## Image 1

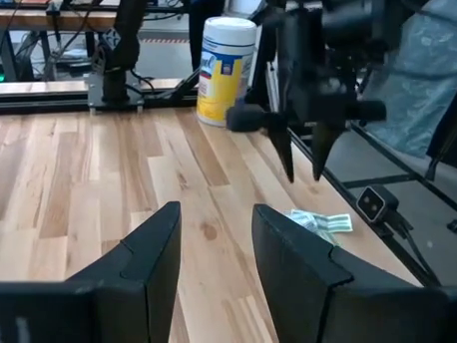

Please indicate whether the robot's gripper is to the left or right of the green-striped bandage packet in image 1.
left
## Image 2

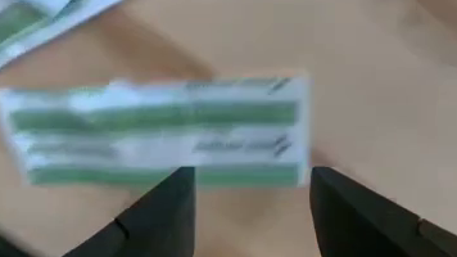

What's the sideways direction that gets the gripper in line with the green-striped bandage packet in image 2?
left
